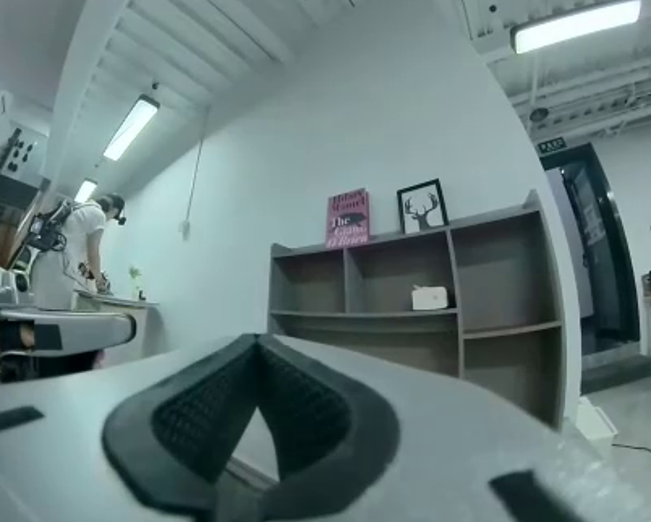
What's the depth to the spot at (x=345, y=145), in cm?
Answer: ~102.4cm
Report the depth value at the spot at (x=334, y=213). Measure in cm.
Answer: ~94.9cm
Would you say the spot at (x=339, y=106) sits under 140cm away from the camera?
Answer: Yep
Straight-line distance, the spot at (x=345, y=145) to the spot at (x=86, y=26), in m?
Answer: ~1.926m
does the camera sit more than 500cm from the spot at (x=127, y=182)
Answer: Nope
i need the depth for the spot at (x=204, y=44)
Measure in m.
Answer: ~1.242m
